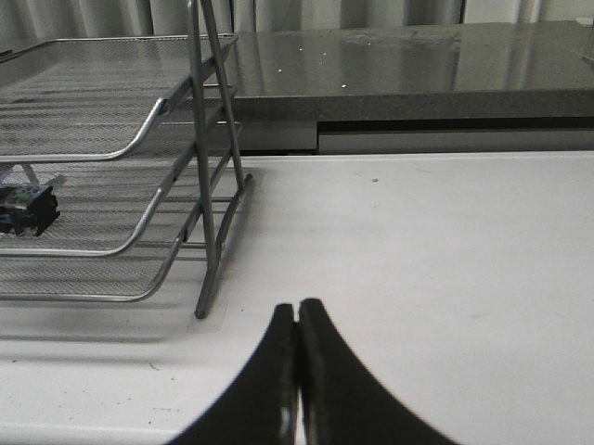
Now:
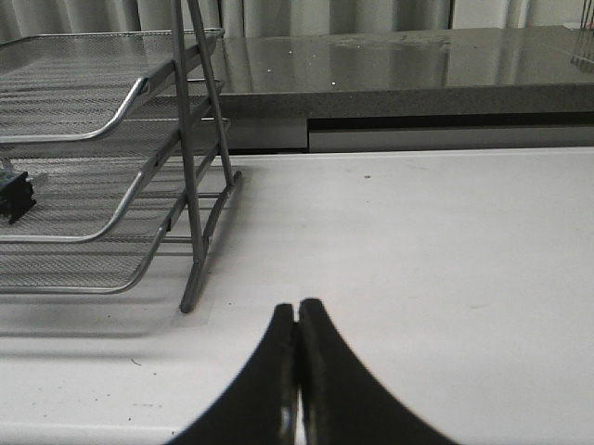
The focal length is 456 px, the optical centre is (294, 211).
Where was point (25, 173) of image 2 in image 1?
[50, 186]
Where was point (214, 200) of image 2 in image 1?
[227, 204]
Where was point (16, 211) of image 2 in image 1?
[41, 224]
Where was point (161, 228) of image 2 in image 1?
[177, 239]
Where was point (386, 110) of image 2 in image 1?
[395, 114]
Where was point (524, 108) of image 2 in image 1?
[533, 113]
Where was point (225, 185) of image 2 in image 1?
[236, 189]
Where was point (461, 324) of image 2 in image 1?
[464, 335]
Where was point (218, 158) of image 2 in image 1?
[230, 161]
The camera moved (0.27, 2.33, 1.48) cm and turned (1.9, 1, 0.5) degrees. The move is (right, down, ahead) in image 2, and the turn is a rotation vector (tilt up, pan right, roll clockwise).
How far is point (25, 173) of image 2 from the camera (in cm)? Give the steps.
Same point in image 1: (50, 186)
Lens distortion: small
Corrected for the turn = (50, 186) rotated by (-1.9, -1, -0.5) degrees = (40, 203)
Shift in y = 203 - 173 = 30 px
Pixels from centre = 203 - 211 = -8 px
Depth = (focal length * move down - pixels from centre * move ahead) / shift = (456 * 2.33 - (-8) * 1.48) / 30 = (1062.48 - (-11.84)) / 30 = 1074.32 / 30 = 35.8 cm
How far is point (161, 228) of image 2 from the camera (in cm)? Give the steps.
Same point in image 1: (177, 239)
Lens distortion: small
Corrected for the turn = (177, 239) rotated by (-1.9, -1, -0.5) degrees = (168, 255)
Shift in y = 255 - 228 = 27 px
Pixels from centre = 255 - 211 = 44 px
Depth = (focal length * move down - pixels from centre * move ahead) / shift = (456 * 2.33 - 44 * 1.48) / 27 = (1062.48 - 65.12) / 27 = 997.36 / 27 = 36.9 cm
